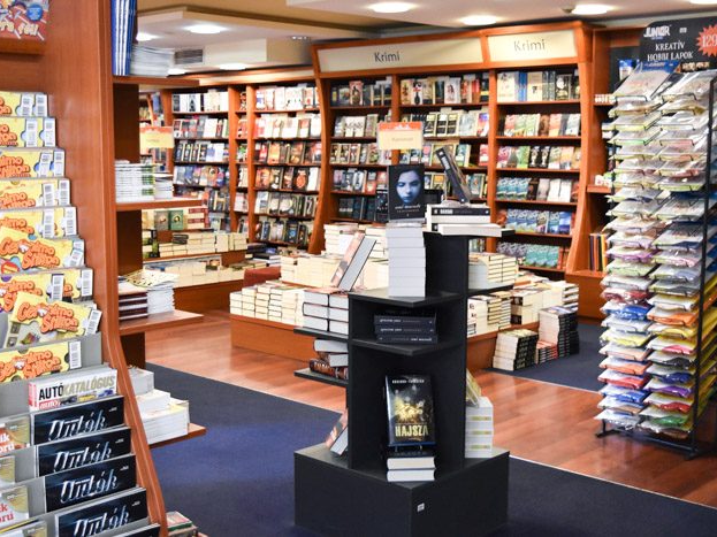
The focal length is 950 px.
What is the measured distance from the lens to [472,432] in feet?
14.3

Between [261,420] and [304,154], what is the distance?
6.61 metres

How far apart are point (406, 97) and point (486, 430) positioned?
7.03 metres

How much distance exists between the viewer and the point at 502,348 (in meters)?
7.53

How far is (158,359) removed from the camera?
7.90 m

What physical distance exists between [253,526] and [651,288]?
8.93 ft

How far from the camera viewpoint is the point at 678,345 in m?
5.50

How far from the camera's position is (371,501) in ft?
13.4

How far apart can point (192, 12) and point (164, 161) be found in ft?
18.9

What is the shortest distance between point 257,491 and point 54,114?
2.34 meters

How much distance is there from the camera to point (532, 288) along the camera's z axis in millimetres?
8223

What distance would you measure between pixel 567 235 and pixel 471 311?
278cm

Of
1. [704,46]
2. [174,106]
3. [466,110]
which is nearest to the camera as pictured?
[704,46]

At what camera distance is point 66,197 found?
332 cm

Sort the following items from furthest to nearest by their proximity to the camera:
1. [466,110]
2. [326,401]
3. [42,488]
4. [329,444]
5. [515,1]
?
1. [466,110]
2. [515,1]
3. [326,401]
4. [329,444]
5. [42,488]

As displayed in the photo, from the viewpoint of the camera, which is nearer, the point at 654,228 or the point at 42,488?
the point at 42,488

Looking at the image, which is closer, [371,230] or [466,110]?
[371,230]

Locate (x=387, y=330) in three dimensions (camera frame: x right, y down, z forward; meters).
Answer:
(0.12, 0.27, 4.08)

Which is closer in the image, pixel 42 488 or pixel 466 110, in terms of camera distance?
pixel 42 488

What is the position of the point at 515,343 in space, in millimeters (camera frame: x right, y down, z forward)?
(1223, 585, 7426)

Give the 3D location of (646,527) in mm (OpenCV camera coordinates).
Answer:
(1355, 1219, 4483)

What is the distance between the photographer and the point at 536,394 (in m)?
6.78

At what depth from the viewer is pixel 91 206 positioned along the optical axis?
10.6ft
